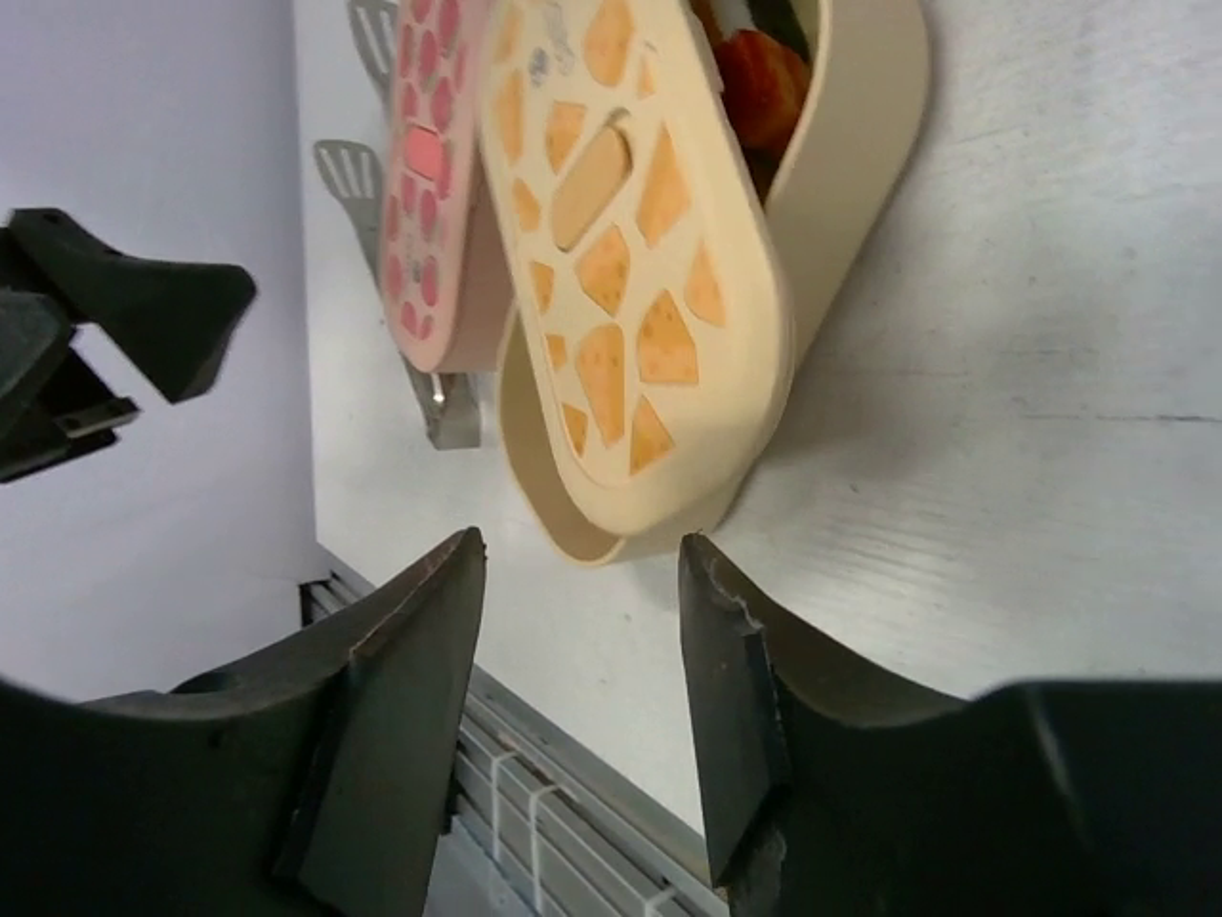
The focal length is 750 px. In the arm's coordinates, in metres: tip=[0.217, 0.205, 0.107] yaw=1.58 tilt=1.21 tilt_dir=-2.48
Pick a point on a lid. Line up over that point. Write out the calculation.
Lid: pixel (642, 258)
Spot straight below the gripper: (883, 526)
Gap right in the image ≈ -0.029 m
Gap up in the image ≈ 0.068 m
Image right, in the arm's axes = (cos(yaw), sin(yaw)) = (cos(1.58), sin(1.58)) = (-0.009, 1.000)
Image up, in the arm's axes = (-sin(yaw), cos(yaw)) = (-1.000, -0.009)
Move = gap right · image right + gap up · image up = -0.029 · (-0.009, 1.000) + 0.068 · (-1.000, -0.009) = (-0.068, -0.030) m
Goal = tip + move = (0.217, 0.205) + (-0.068, -0.030) = (0.149, 0.175) m
Length of the move = √((-0.068)² + (-0.030)²) = 0.074 m
Lined up before moving (within 0.02 m)? 0.074 ≥ 0.02, so no
